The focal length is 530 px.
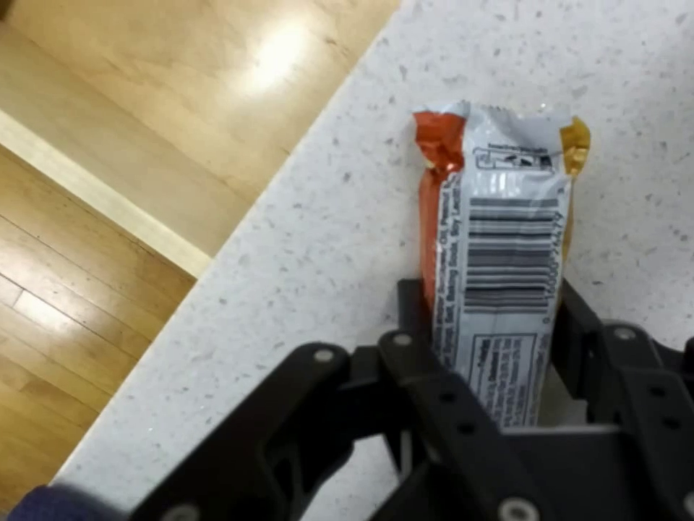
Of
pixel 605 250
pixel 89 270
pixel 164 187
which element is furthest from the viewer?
pixel 89 270

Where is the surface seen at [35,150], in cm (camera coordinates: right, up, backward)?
(-12.6, 4.5, -22.6)

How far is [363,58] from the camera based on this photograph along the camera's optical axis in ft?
0.489

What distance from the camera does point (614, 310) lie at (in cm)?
16.7

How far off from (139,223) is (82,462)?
95 millimetres

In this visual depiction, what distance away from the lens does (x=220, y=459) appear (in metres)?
0.091

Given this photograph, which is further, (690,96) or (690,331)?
(690,331)

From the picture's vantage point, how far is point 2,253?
3.940 ft

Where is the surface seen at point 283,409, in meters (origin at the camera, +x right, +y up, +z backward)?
(-0.012, -0.029, -0.103)

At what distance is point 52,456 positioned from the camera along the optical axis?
1385 millimetres

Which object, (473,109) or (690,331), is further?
(690,331)

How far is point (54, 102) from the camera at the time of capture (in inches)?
10.24

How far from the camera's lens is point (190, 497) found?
0.084m

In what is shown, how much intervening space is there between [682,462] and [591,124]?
10.4 centimetres

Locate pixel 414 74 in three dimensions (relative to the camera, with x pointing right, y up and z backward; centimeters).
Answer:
(1.9, 5.2, -14.9)

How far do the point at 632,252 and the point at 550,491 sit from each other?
4.16 inches

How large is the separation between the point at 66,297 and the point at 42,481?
53.9cm

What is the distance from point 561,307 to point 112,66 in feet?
0.915

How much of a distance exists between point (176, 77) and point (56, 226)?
1008mm

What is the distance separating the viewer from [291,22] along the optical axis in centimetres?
29.0

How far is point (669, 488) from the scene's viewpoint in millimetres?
71

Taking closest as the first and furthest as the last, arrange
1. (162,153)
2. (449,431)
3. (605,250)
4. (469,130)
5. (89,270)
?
(449,431) < (469,130) < (605,250) < (162,153) < (89,270)
